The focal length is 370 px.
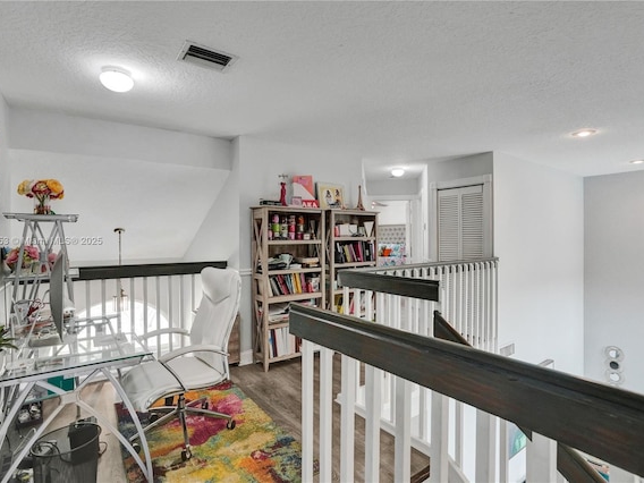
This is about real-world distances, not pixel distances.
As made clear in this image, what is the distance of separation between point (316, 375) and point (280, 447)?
46.4 inches

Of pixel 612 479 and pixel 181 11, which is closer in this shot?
pixel 612 479

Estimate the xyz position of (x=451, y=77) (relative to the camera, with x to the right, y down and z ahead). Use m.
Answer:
(0.83, -1.05, 2.37)

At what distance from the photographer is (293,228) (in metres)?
3.83

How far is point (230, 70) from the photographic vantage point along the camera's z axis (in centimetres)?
225

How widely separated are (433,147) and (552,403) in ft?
13.1

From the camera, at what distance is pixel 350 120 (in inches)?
128

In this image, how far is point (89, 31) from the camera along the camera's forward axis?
180 cm

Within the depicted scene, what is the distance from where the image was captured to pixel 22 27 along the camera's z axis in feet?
5.82

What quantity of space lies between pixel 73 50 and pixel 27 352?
1568 mm

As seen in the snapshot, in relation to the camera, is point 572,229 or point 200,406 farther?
point 572,229

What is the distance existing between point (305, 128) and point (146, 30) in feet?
5.92

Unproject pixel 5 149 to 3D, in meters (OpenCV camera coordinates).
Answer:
(-2.31, -0.67, 2.69)

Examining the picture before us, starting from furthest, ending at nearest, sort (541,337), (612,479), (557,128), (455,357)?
(541,337) → (557,128) → (612,479) → (455,357)

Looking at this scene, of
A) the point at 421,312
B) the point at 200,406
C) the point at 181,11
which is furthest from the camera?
the point at 200,406

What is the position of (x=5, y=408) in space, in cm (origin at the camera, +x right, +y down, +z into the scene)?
(-200, 106, 233)

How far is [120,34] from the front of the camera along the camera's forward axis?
72.1 inches

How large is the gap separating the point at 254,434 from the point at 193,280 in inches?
68.1

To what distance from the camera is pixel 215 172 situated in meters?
3.82

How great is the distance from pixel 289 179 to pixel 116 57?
2.19m

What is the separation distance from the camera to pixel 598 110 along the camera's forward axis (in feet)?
9.78

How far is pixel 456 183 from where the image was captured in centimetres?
489
